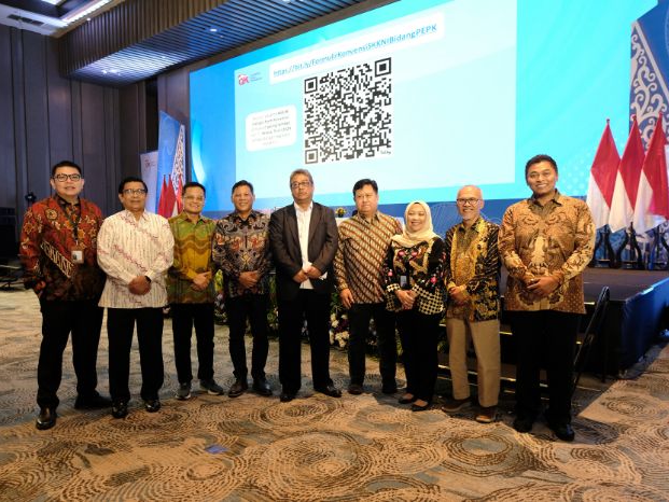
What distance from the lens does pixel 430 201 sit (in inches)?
247

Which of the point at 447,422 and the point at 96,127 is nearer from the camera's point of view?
the point at 447,422

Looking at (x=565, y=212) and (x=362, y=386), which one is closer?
(x=565, y=212)

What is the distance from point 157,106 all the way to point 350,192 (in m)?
6.21

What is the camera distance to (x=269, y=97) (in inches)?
302

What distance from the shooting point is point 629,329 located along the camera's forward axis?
354 centimetres

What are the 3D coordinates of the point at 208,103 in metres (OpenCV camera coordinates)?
(-2.23, -2.60, 8.86)

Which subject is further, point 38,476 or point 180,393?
point 180,393

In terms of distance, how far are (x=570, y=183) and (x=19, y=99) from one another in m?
10.9

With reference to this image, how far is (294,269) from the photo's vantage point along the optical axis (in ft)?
9.65

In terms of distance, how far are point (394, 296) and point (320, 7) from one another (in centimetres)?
575

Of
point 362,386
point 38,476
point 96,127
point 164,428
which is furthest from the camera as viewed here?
point 96,127

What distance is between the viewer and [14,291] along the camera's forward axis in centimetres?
856

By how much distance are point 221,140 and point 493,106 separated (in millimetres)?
4839

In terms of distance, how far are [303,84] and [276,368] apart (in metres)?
4.76

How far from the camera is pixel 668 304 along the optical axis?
179 inches

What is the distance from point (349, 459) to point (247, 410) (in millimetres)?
836

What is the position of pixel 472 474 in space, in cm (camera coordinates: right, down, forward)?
(57, 93, 211)

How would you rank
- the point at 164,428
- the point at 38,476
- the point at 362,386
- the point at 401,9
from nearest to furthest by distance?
the point at 38,476 → the point at 164,428 → the point at 362,386 → the point at 401,9

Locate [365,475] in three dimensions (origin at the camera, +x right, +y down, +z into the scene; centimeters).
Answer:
(13, 93, 210)

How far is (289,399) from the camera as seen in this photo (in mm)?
3016

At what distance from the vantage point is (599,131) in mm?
5029

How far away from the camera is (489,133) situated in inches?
219
